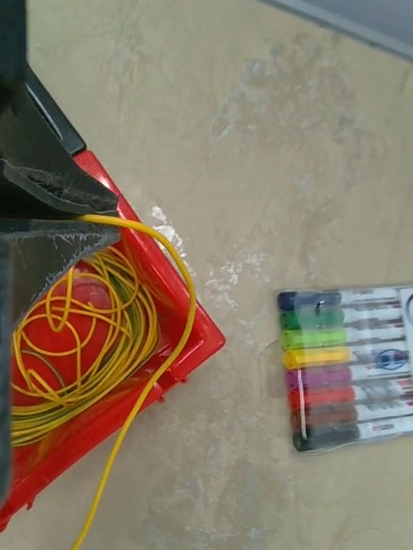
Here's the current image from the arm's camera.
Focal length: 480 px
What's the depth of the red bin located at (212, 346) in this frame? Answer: Around 23.3 centimetres.
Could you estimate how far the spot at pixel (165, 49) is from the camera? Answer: Looks like 33.5 centimetres.
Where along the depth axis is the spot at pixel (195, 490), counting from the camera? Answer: Around 29.8 centimetres.
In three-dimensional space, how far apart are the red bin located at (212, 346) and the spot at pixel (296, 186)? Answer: Close to 15.7 centimetres.
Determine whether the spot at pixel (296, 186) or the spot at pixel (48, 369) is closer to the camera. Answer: The spot at pixel (48, 369) is closest.
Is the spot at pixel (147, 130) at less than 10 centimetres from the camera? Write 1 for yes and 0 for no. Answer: 0
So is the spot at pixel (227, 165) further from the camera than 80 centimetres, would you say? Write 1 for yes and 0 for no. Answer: 0
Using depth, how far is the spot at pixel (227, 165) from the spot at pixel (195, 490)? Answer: approx 21.3 centimetres
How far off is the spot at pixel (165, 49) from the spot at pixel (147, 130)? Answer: Roughly 6.6 centimetres.
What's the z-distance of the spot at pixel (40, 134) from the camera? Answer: Its depth is about 8.2 centimetres.
